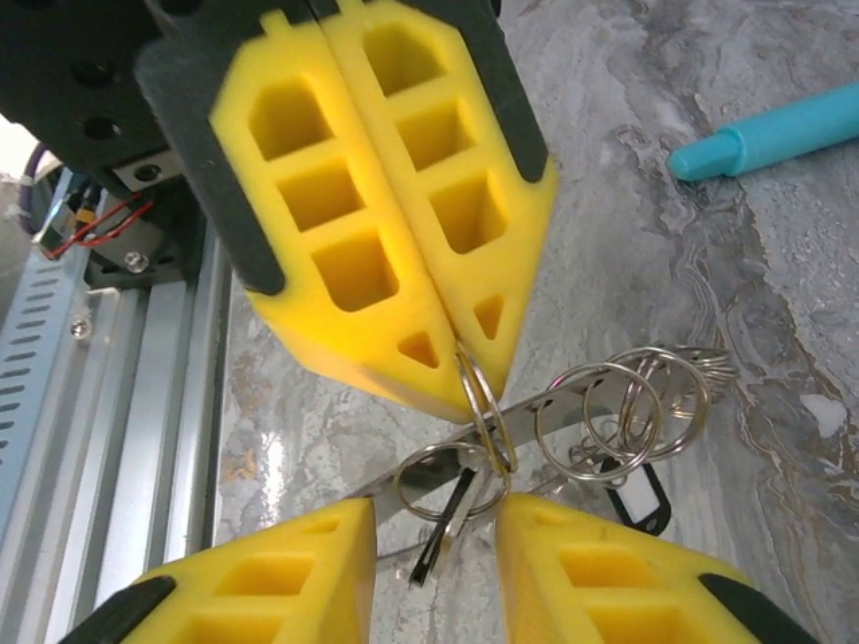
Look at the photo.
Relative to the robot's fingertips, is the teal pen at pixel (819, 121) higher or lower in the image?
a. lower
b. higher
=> b
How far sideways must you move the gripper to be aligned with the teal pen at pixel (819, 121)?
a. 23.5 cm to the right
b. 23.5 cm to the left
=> a
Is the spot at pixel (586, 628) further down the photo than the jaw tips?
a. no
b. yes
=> b
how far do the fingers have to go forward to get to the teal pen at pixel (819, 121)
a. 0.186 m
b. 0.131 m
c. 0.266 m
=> c
